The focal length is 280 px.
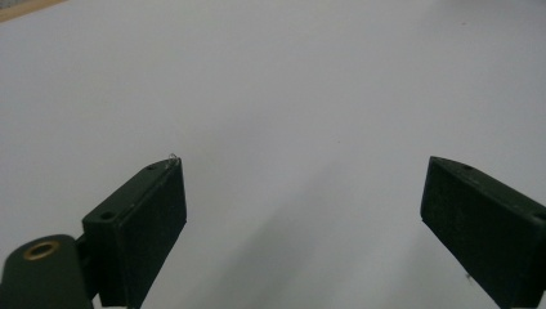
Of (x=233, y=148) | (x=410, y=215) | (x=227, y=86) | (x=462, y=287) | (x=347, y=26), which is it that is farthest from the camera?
(x=347, y=26)

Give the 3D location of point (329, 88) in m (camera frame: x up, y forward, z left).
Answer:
(0.050, 0.214, -0.044)

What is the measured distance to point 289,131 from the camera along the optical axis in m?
0.189

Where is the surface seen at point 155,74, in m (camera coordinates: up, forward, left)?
(0.066, 0.228, 0.096)

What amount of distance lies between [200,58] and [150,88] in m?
0.050

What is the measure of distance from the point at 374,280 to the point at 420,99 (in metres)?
0.137

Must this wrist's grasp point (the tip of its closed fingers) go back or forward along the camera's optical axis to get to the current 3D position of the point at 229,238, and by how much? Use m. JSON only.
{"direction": "forward", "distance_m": 0.034}

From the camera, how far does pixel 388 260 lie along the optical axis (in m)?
0.138

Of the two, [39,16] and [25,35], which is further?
[39,16]

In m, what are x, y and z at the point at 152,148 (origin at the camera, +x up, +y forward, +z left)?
(0.003, 0.183, 0.079)

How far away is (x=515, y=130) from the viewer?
0.608 ft

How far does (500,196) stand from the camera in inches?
2.74

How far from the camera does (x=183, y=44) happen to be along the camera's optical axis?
0.252 meters

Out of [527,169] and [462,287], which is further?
[527,169]

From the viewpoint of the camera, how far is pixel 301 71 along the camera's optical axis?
22.6cm

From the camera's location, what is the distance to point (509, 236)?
0.066m

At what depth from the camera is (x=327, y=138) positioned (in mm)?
185

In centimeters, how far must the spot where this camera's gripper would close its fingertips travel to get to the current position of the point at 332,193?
5.7

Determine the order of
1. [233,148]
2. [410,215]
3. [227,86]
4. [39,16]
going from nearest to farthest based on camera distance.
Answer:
[410,215]
[233,148]
[227,86]
[39,16]

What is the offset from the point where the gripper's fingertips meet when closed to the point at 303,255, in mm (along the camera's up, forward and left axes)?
(-45, 28, -5)

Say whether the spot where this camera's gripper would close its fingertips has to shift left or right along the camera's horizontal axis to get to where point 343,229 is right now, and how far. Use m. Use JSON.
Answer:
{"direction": "right", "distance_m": 0.027}

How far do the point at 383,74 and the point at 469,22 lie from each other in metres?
0.126

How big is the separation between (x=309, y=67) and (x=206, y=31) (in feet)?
0.358

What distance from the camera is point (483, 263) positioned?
7.3cm

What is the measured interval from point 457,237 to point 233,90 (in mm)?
174

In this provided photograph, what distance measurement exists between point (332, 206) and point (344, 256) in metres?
0.028

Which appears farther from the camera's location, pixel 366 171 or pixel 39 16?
pixel 39 16
